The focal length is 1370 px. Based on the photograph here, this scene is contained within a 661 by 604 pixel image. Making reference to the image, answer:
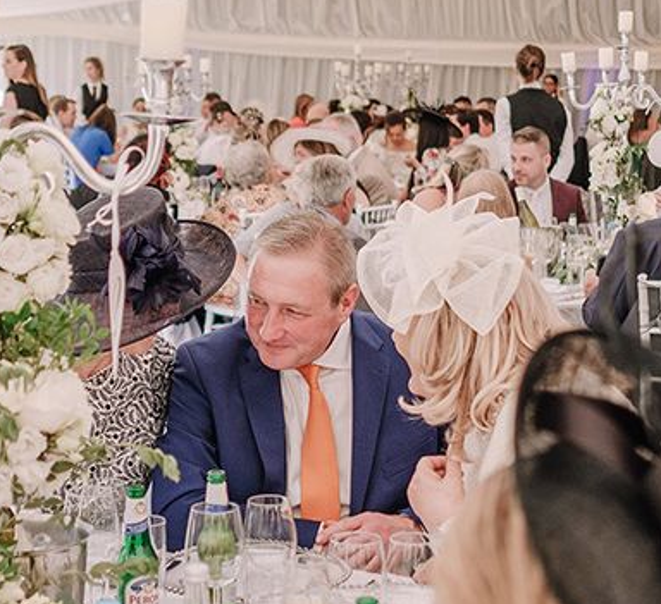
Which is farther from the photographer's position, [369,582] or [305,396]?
[305,396]

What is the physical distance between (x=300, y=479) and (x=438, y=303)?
62 centimetres

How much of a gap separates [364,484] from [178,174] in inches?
181

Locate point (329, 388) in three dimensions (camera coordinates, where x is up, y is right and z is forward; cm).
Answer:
(-19, 0, 307)

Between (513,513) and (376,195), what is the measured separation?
22.1ft

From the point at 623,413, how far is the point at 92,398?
2.03 m

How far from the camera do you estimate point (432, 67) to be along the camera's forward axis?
15727mm

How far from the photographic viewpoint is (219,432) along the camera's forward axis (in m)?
2.94

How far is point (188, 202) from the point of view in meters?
7.28

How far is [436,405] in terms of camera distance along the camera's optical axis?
2.64 meters

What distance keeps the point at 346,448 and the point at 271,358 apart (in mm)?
281

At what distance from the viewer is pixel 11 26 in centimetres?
1394

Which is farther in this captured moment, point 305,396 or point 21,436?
point 305,396

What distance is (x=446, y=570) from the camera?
100cm

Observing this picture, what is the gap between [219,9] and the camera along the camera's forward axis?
16.1 meters

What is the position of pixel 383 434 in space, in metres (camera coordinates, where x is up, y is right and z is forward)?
(-0.29, 0.12, 3.03)

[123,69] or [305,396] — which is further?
[123,69]

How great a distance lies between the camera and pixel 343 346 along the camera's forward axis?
3.06 metres

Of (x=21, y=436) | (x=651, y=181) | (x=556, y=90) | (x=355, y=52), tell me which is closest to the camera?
(x=21, y=436)

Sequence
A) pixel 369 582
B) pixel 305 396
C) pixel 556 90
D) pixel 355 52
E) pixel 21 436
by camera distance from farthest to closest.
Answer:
pixel 355 52, pixel 556 90, pixel 305 396, pixel 369 582, pixel 21 436

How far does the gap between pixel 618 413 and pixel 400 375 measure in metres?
2.01

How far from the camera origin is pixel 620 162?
6377mm

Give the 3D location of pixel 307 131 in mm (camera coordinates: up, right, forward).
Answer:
(1017, -139, 8205)
